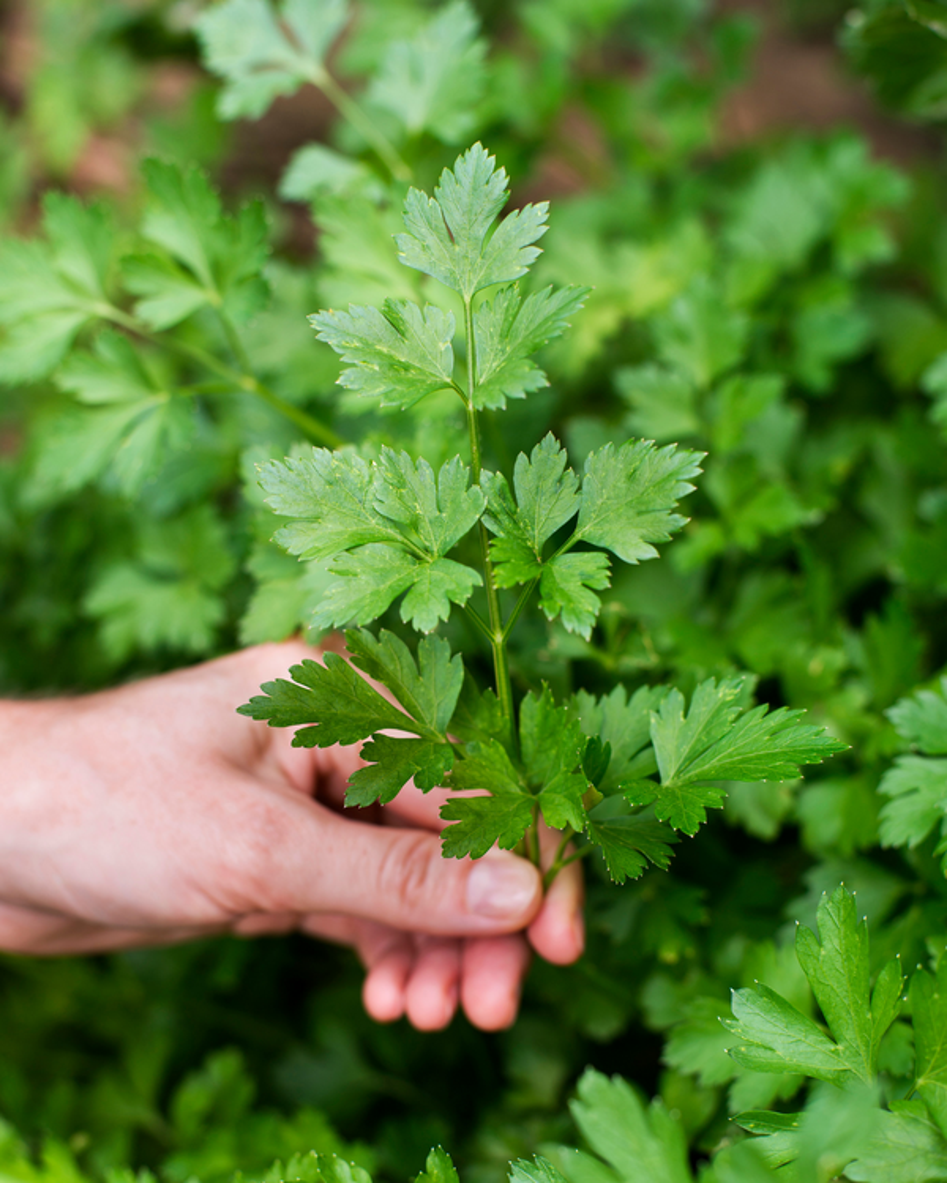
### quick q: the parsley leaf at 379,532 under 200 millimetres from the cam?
no

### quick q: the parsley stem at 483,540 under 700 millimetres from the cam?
yes

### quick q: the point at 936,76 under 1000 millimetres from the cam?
yes

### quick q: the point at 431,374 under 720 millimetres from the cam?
yes

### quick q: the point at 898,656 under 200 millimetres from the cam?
no

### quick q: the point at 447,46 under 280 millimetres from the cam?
no

